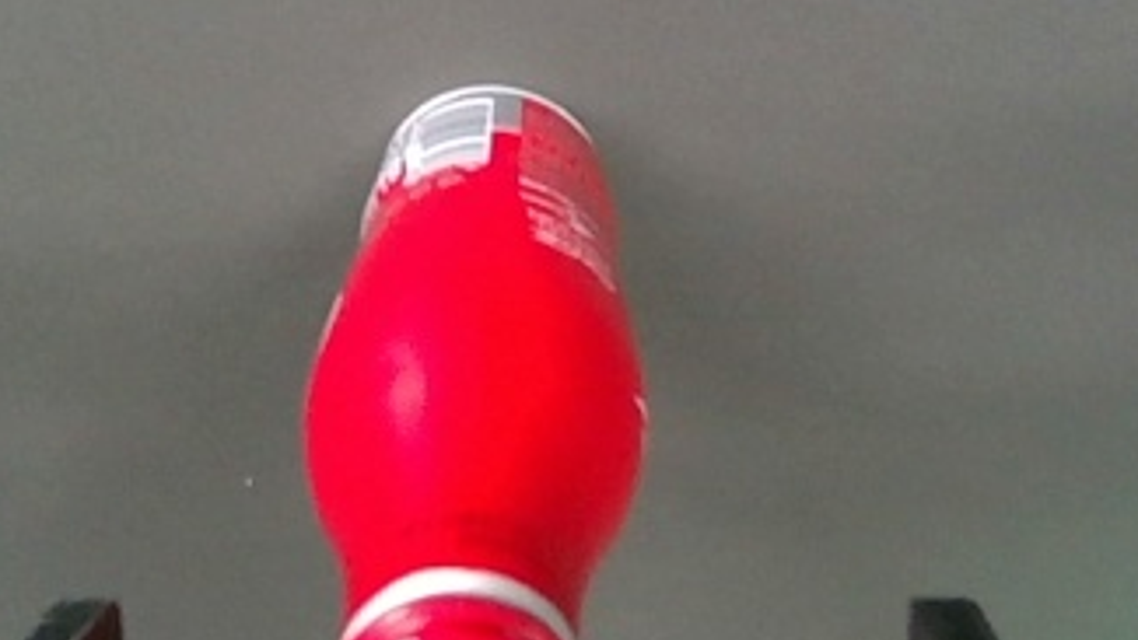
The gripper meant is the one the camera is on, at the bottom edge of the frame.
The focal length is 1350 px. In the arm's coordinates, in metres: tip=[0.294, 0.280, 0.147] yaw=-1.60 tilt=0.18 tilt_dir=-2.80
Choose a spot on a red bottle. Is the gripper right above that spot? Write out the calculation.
Red bottle: pixel (474, 403)
Where the gripper would land: (501, 625)
Offset right in the picture ≈ -0.002 m
Offset up in the picture ≈ 0.013 m
Picture right, in the arm's axes = (cos(yaw), sin(yaw)) = (cos(-1.60), sin(-1.60)) = (-0.029, -1.000)
Picture up, in the arm's axes = (-sin(yaw), cos(yaw)) = (1.000, -0.029)
Move = offset right × picture right + offset up × picture up = -0.002 × (-0.029, -1.000) + 0.013 × (1.000, -0.029) = (0.013, 0.002) m
Target = tip + move = (0.294, 0.280) + (0.013, 0.002) = (0.307, 0.282) m
Length of the move = √(0.013² + 0.002²) = 0.013 m
Lined up (within 0.02 m)? 0.013 < 0.02, so yes
